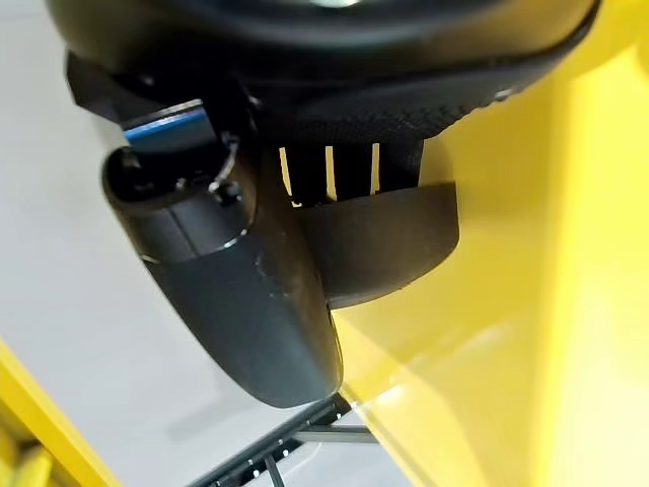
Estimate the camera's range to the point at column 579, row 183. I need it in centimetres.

9.9 cm

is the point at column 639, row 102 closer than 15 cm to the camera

yes

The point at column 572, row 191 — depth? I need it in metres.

0.101 m

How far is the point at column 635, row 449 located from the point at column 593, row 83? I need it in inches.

5.7 in

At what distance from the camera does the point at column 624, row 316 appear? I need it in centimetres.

10.5 cm

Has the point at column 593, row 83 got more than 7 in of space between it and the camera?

no

